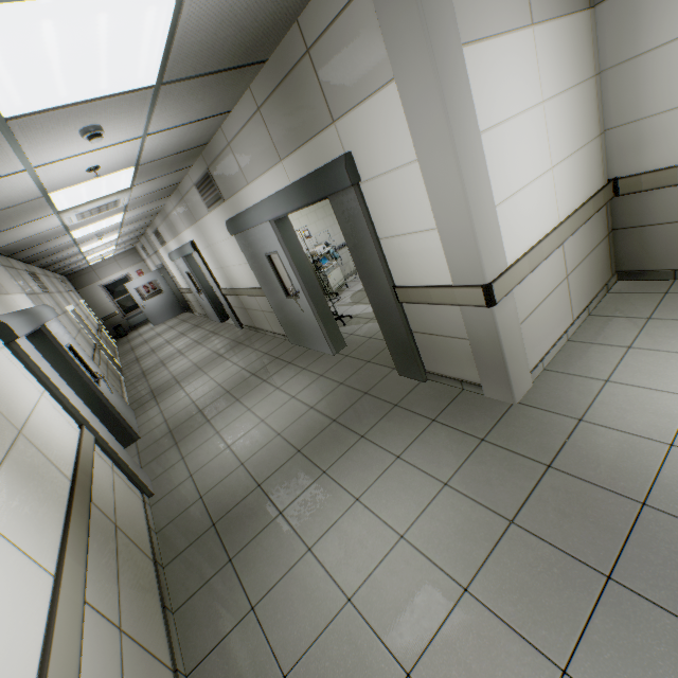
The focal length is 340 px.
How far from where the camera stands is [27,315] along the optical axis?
3.83m

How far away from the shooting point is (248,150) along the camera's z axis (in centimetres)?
395

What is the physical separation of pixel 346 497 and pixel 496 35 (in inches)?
138

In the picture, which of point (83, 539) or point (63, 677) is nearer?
point (63, 677)

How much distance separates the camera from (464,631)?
1.75 m

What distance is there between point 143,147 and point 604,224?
4.95 metres

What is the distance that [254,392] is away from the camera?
16.9ft

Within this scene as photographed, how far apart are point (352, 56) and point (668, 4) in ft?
8.49

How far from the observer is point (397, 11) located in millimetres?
1921

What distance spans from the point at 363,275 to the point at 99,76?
2405 millimetres

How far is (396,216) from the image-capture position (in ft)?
9.18

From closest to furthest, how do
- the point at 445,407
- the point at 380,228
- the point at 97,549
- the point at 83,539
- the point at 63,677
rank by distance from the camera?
the point at 63,677 → the point at 83,539 → the point at 97,549 → the point at 380,228 → the point at 445,407

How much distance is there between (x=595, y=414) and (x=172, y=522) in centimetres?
387

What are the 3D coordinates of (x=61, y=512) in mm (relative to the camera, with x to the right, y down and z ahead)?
(-1703, 1065, 2084)

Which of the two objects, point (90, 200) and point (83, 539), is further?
point (90, 200)

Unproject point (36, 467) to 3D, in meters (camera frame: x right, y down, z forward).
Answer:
(-1.93, 0.82, 2.16)

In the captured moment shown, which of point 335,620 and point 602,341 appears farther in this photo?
point 602,341

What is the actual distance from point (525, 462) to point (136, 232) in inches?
465

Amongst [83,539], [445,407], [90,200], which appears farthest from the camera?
[90,200]

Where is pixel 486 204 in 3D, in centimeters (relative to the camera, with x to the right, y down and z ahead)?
(103, -93, 236)

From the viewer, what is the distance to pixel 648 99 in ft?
9.78

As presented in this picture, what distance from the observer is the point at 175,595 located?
262cm

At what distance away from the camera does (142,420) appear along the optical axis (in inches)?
236
